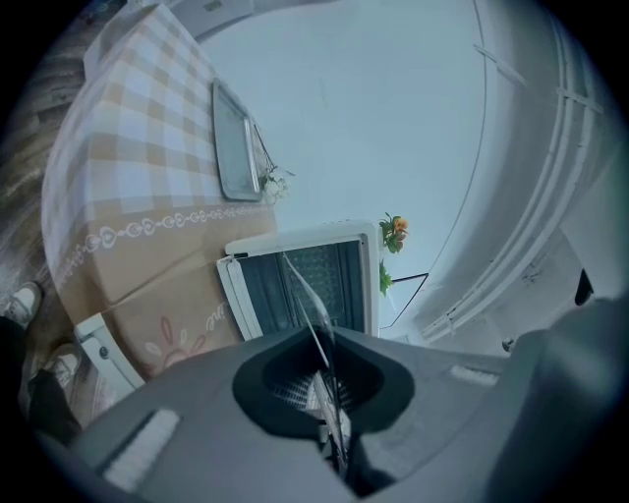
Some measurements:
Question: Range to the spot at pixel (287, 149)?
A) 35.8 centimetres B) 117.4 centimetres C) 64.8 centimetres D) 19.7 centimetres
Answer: C) 64.8 centimetres

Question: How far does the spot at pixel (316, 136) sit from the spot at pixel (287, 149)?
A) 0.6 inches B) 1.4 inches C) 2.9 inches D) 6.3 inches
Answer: D) 6.3 inches

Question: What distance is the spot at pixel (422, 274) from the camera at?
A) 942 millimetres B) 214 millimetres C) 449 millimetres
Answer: A) 942 millimetres

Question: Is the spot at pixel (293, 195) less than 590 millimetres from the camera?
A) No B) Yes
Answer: A) No

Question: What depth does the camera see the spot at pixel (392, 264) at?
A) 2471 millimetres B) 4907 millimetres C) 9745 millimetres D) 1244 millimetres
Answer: D) 1244 millimetres

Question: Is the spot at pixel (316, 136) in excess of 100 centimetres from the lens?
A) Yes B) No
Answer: B) No

